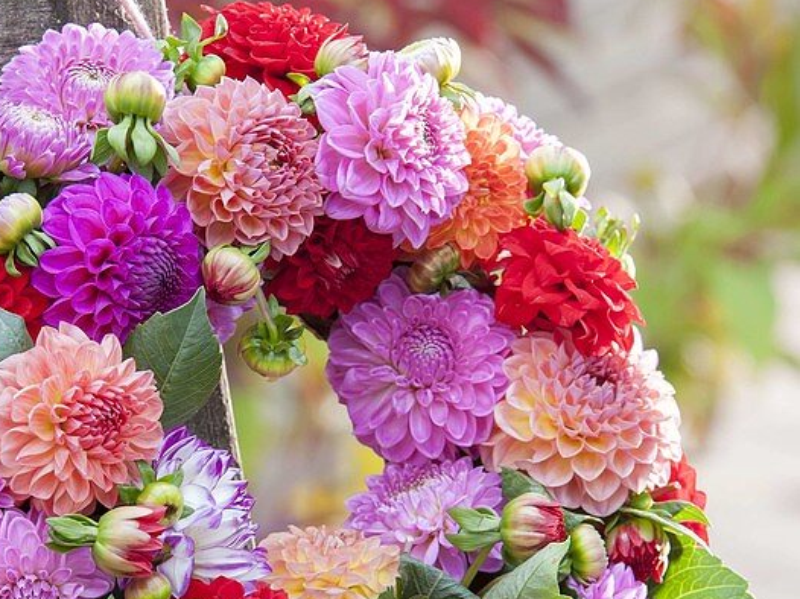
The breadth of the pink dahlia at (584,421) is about 8 centimetres.
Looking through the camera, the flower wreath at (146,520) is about 122 centimetres away.
